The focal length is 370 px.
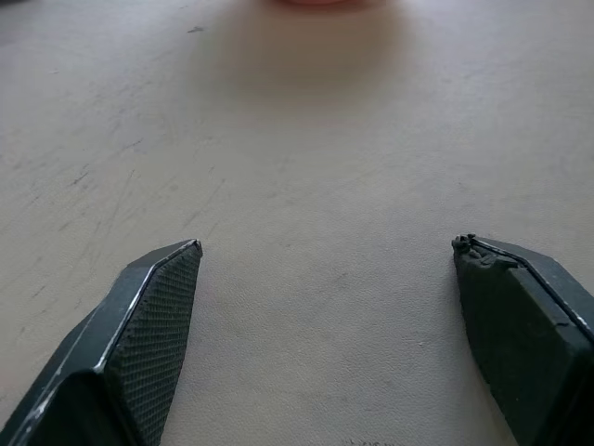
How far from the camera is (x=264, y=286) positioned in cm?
10.2

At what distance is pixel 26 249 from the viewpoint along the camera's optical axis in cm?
11.5

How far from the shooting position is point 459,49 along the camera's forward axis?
0.164 m

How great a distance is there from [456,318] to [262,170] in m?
0.075

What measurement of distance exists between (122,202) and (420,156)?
10.3cm

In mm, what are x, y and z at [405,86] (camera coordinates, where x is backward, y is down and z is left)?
(-150, -57, -46)

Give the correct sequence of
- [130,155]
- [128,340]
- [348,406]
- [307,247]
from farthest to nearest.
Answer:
[130,155] → [307,247] → [348,406] → [128,340]

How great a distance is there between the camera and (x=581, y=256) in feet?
0.332

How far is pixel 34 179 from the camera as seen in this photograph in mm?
135

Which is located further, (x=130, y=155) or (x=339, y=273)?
(x=130, y=155)

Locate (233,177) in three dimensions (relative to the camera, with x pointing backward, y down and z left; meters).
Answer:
(-0.127, -0.017, 0.020)

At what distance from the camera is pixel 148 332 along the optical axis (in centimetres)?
7.0

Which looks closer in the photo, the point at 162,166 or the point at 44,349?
the point at 44,349

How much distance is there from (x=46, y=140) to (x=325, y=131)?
0.367ft

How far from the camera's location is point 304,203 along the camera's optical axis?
11.8 cm

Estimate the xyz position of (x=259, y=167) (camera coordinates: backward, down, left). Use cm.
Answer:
(-12.9, -2.1, 1.1)

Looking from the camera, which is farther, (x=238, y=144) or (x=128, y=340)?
(x=238, y=144)

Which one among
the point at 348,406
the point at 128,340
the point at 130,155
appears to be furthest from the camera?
the point at 130,155

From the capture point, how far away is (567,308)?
0.203 feet

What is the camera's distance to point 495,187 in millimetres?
117

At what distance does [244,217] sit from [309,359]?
0.157ft

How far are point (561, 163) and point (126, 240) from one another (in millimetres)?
142

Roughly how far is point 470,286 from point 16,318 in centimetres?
11.9
